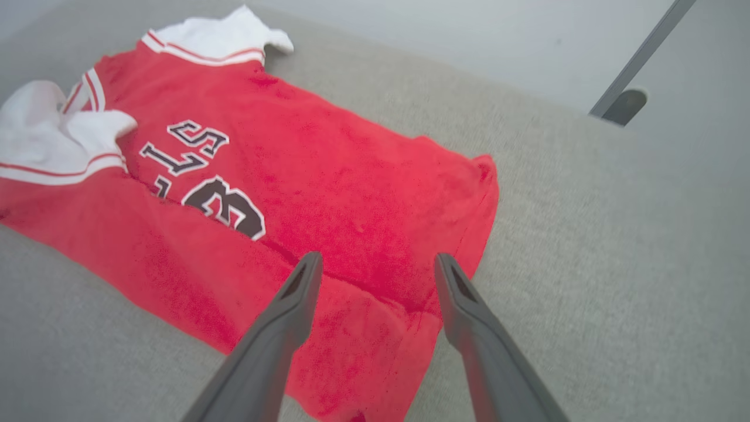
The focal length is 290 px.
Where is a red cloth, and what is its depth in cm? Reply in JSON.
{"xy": [351, 211], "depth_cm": 21.8}
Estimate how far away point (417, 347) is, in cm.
16.7
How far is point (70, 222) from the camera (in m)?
0.221
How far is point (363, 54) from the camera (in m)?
0.331
